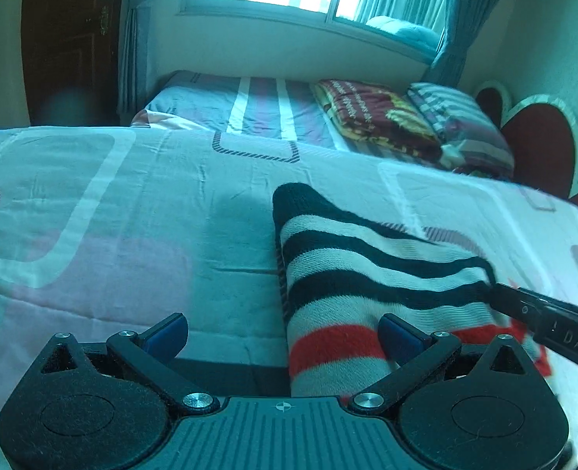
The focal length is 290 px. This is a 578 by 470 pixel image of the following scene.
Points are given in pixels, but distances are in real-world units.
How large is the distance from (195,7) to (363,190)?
5.097 ft

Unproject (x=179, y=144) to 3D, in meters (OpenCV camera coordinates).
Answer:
(-0.119, -0.100, 0.292)

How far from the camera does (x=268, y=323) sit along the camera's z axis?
7.43 inches

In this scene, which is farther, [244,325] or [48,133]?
[48,133]

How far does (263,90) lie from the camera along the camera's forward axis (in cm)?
134.1

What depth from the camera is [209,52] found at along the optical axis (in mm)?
1344

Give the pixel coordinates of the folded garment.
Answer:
[366,288]

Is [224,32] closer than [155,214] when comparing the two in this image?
No

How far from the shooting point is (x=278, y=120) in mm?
1091

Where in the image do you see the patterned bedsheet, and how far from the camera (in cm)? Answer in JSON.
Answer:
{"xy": [127, 219], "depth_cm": 21.2}

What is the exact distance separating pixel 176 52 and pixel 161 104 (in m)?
0.590

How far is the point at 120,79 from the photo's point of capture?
1.221 metres

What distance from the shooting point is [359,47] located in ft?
4.623

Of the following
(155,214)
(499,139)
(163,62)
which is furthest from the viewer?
(163,62)

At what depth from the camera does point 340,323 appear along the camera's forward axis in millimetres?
136

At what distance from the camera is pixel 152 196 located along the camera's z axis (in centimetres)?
23.1

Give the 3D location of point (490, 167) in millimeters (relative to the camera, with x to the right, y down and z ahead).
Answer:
(962, -331, 1118)

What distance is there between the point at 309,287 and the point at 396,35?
1.924 m

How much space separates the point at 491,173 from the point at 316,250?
139.8 cm
